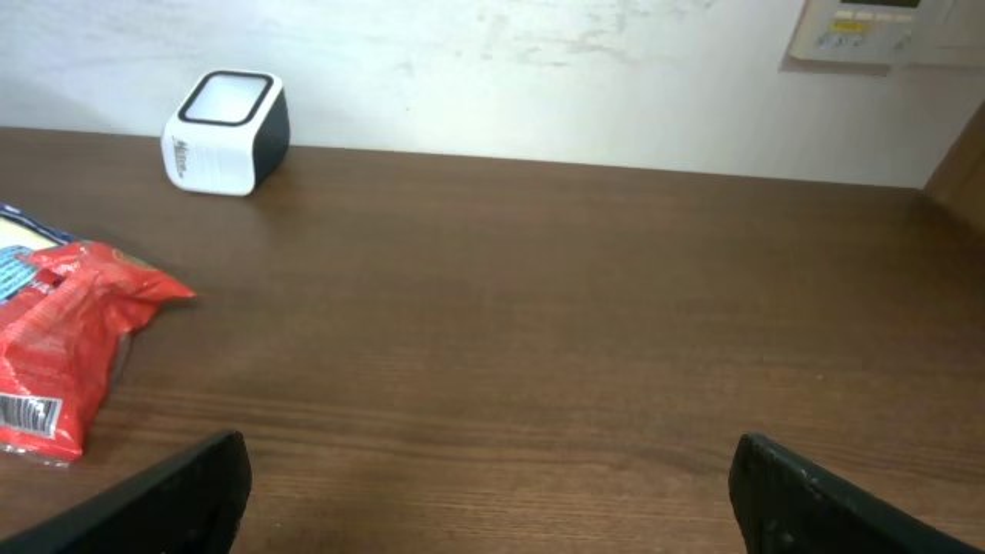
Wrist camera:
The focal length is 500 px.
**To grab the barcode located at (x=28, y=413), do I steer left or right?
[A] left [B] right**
[A]

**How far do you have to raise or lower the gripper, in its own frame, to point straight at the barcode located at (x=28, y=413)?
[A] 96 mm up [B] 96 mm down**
[B]

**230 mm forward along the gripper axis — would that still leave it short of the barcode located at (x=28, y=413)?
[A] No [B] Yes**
[A]

